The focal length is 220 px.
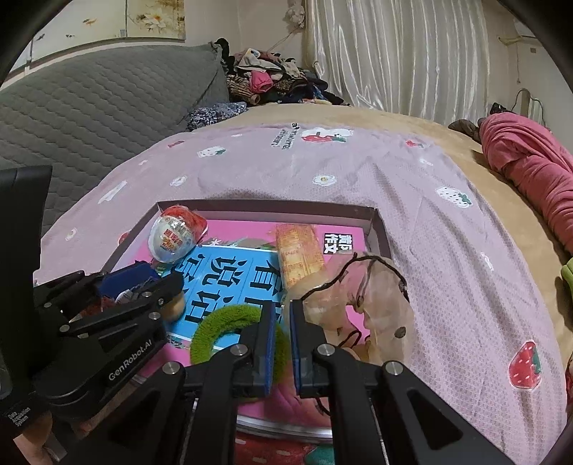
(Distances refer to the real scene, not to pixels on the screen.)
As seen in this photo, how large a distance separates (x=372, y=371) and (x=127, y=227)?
0.382 m

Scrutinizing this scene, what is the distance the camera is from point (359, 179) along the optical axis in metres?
0.323

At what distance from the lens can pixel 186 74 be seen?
0.837m

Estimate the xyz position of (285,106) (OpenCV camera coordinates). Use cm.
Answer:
(0.9, -88.3, 114.1)

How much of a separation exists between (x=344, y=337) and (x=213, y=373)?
0.310 feet

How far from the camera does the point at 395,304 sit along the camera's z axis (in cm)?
11.5

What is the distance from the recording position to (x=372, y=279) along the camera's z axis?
125 millimetres

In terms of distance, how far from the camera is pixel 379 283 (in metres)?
0.123

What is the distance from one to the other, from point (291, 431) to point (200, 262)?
0.191m

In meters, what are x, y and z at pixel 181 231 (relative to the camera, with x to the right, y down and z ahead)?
(-0.112, -0.020, 0.219)

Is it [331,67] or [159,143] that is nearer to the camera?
[159,143]

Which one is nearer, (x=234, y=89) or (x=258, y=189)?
(x=258, y=189)

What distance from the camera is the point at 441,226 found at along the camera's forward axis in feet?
0.791

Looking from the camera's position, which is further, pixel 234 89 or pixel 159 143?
pixel 234 89

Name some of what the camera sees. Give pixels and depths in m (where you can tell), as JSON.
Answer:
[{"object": "green ring", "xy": [229, 333]}, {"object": "sheer pouch", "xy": [364, 296], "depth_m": 0.125}]

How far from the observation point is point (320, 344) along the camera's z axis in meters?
0.081

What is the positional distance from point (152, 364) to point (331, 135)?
0.621 meters

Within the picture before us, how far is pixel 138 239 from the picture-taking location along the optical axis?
25.5cm
